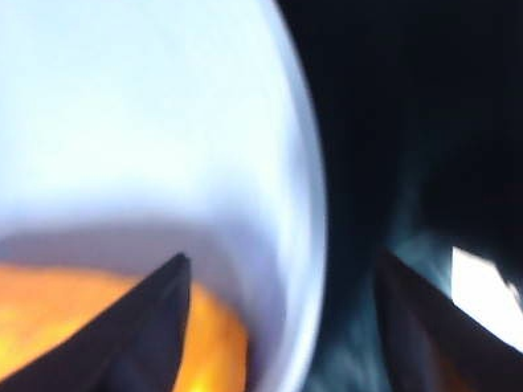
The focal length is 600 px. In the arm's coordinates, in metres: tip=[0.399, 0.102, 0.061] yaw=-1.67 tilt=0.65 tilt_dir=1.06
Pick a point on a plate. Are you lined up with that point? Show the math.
Plate: pixel (302, 209)
Going straight down, the gripper lands at: (352, 236)
Error right in the image ≈ -0.009 m
Error up in the image ≈ 0.007 m
Image right, in the arm's axes = (cos(yaw), sin(yaw)) = (cos(-1.67), sin(-1.67)) = (-0.099, -0.995)
Image up, in the arm's axes = (-sin(yaw), cos(yaw)) = (0.995, -0.099)
Move = error right × image right + error up × image up = -0.009 × (-0.099, -0.995) + 0.007 × (0.995, -0.099) = (0.008, 0.008) m
Target = tip + move = (0.399, 0.102) + (0.008, 0.008) = (0.407, 0.110) m
Length of the move = √(0.008² + 0.008²) = 0.011 m
Lined up (within 0.02 m)? 0.011 < 0.02, so yes
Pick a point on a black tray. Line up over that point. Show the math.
Black tray: pixel (442, 49)
Going straight down, the gripper lands at: (352, 236)
Error right in the image ≈ 0.021 m
Error up in the image ≈ 0.046 m
Image right, in the arm's axes = (cos(yaw), sin(yaw)) = (cos(-1.67), sin(-1.67)) = (-0.099, -0.995)
Image up, in the arm's axes = (-sin(yaw), cos(yaw)) = (0.995, -0.099)
Move = error right × image right + error up × image up = 0.021 × (-0.099, -0.995) + 0.046 × (0.995, -0.099) = (0.044, -0.025) m
Target = tip + move = (0.399, 0.102) + (0.044, -0.025) = (0.443, 0.077) m
Length of the move = √(0.044² + (-0.025)²) = 0.051 m
Lined up to begin with (within 0.02 m)? 0.051 ≥ 0.02, so no
